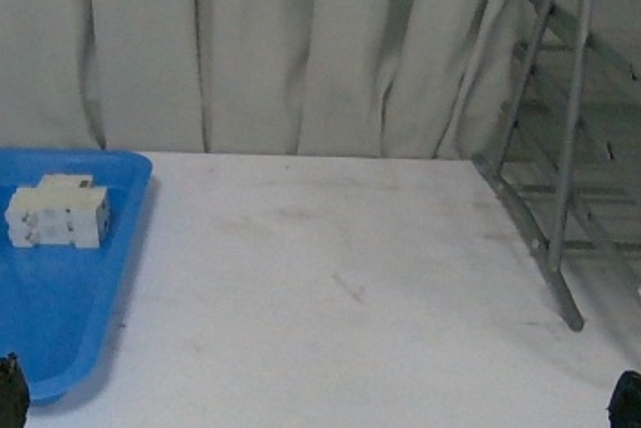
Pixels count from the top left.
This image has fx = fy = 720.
Would the horizontal pixel coordinate of the centre be smaller than that of the white terminal block @ <58, 215>?
no
In an upside-down mirrored copy of this picture, flipped only top to bottom, which half holds the white terminal block @ <58, 215>: left or right?
left
